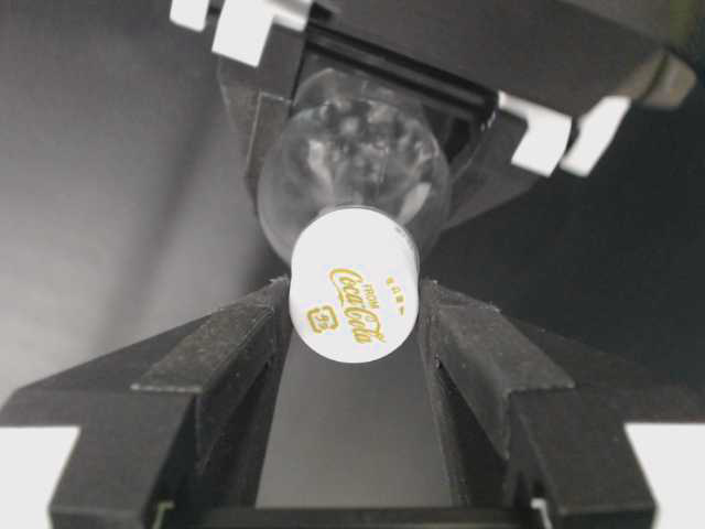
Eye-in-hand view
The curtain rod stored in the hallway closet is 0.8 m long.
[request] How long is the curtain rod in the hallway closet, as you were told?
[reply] 0.8 m
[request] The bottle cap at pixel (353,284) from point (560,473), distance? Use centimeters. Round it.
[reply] roughly 9 centimeters
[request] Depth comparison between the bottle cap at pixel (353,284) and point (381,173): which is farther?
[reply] point (381,173)
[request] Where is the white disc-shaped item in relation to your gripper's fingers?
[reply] It is between the tips of your two gripper fingers.
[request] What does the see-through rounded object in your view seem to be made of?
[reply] Clear plastic
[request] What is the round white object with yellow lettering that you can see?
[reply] A bottle cap
